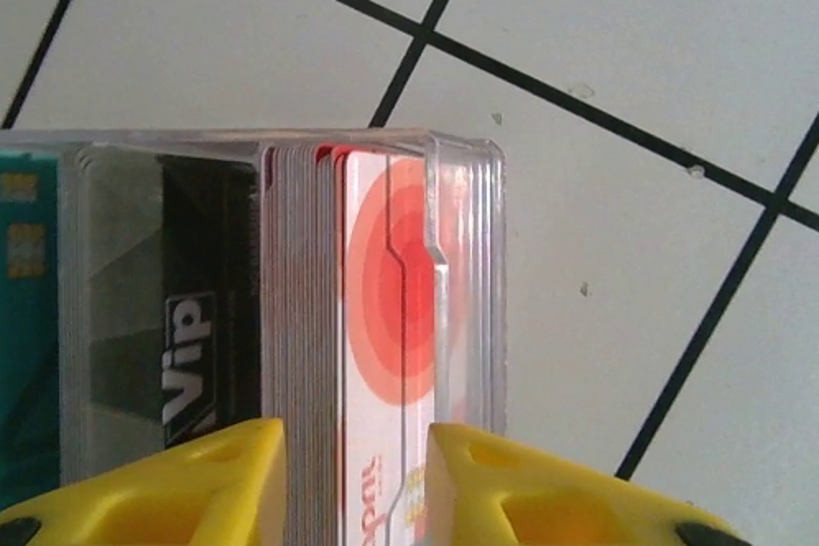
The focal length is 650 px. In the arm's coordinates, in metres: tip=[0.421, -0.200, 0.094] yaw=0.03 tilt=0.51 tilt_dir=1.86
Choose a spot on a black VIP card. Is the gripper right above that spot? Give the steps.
Black VIP card: at (211, 234)
Spot straight below the gripper: (377, 400)
Gap right in the picture ≈ -0.038 m
Gap up in the picture ≈ 0.032 m
Picture right, in the arm's axes = (cos(yaw), sin(yaw)) = (cos(0.03), sin(0.03)) = (1.000, 0.030)
Picture up, in the arm's axes = (-sin(yaw), cos(yaw)) = (-0.030, 1.000)
Move = gap right · picture right + gap up · picture up = -0.038 · (1.000, 0.030) + 0.032 · (-0.030, 1.000) = (-0.039, 0.031) m
Goal = tip + move = (0.421, -0.200) + (-0.039, 0.031) = (0.382, -0.169) m
Distance to move = √((-0.039)² + 0.031²) = 0.050 m
Lined up (within 0.02 m)? 0.050 ≥ 0.02, so no
